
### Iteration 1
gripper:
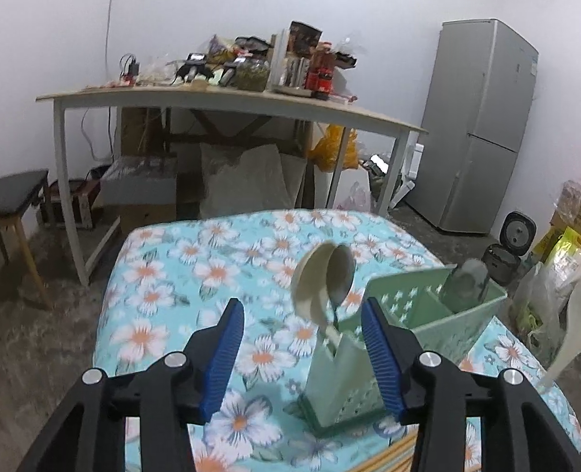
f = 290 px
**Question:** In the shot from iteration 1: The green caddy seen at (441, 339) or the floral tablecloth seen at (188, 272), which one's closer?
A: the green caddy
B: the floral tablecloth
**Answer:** A: the green caddy

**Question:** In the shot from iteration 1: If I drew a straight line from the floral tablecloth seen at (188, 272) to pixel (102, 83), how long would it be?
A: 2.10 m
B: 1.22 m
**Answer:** A: 2.10 m


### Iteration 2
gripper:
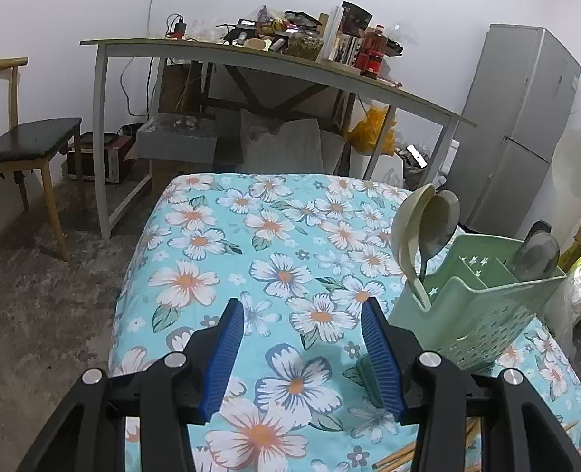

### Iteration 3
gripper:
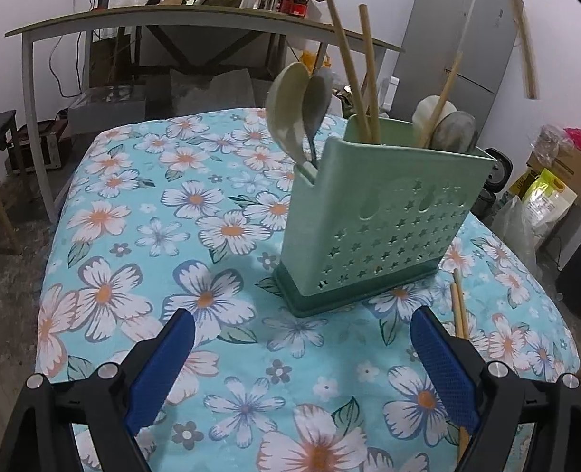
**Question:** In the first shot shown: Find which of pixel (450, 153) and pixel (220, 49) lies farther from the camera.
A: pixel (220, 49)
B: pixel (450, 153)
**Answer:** B: pixel (450, 153)

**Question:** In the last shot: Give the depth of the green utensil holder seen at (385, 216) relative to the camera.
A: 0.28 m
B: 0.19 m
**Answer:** B: 0.19 m

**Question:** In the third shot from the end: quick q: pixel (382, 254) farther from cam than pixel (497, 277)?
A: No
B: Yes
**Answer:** A: No

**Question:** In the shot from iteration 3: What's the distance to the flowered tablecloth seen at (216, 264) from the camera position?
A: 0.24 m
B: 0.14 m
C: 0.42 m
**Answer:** A: 0.24 m

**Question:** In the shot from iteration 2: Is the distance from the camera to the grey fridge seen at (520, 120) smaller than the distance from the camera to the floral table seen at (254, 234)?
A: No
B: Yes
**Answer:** A: No

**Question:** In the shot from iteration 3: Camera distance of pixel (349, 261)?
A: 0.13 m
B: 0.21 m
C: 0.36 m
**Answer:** B: 0.21 m

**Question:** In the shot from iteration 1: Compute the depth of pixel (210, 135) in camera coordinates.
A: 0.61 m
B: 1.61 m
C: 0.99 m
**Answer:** B: 1.61 m

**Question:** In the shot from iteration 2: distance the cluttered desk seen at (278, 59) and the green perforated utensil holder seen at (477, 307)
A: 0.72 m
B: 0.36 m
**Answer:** A: 0.72 m

